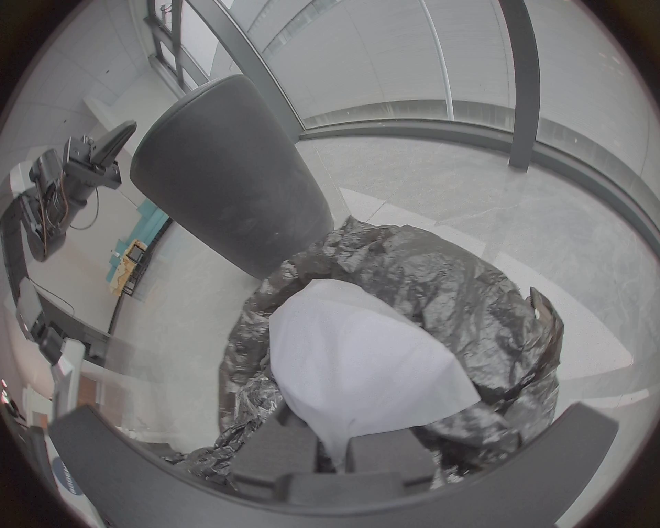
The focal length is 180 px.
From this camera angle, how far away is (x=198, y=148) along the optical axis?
0.603 ft

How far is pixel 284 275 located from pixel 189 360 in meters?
0.673

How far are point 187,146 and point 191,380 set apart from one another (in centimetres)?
66.9

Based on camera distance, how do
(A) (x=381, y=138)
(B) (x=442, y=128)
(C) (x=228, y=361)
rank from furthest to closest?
(A) (x=381, y=138) > (B) (x=442, y=128) > (C) (x=228, y=361)

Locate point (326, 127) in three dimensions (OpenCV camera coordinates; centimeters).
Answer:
(-2.3, -87.4, 95.9)

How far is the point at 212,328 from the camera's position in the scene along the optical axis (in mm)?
513

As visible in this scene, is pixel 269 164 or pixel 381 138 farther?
pixel 381 138

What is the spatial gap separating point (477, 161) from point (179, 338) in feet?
4.131

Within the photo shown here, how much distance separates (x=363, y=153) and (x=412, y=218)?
0.450 metres

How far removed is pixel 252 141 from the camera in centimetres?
23.2

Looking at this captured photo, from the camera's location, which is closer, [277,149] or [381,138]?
[277,149]

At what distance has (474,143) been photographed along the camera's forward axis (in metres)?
0.404

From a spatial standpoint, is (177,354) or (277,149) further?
(177,354)

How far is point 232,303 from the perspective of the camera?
1.727 feet

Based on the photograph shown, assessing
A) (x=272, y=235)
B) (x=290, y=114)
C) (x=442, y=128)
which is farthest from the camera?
(x=290, y=114)

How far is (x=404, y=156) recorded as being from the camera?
0.538 metres

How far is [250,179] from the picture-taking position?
25.4 cm

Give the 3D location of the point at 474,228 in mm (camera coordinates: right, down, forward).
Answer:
(302, -76, 306)

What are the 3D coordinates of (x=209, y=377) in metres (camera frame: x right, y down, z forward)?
(-0.362, 0.337, 0.414)

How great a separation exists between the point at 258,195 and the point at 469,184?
49.6 cm

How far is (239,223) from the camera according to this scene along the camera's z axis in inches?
11.62

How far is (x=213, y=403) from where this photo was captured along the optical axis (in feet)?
1.184

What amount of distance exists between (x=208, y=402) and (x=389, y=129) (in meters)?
1.175
